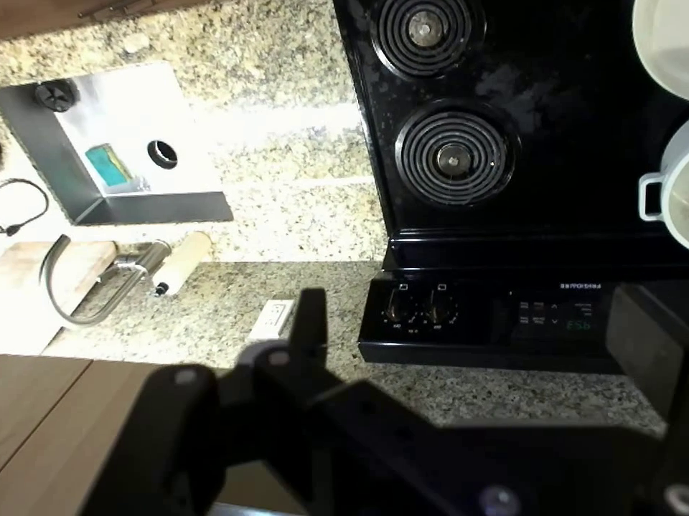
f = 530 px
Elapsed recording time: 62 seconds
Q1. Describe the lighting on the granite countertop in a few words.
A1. Bright, with overexposed glare

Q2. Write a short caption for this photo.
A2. Kitchen counter with sink and black stove

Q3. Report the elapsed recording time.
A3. The elapsed recording time is 62 seconds.

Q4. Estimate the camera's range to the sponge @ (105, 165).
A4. Roughly 148.4 cm.

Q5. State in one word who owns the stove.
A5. Unknown

